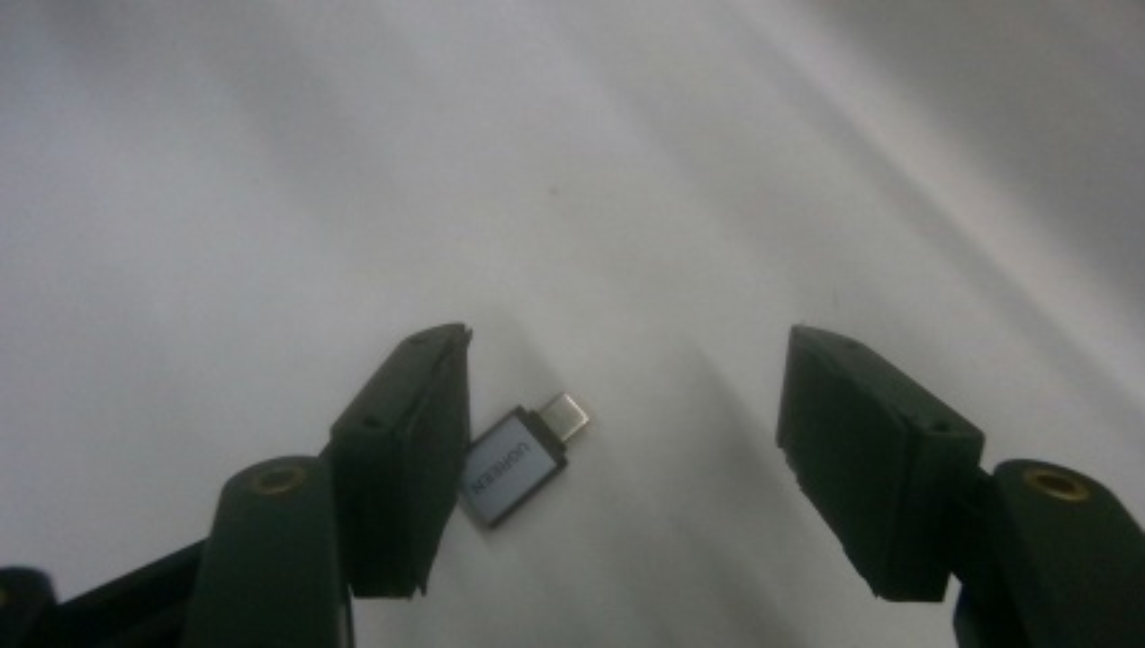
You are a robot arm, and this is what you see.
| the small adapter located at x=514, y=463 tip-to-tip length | 3 cm |
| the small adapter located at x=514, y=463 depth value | 11 cm |
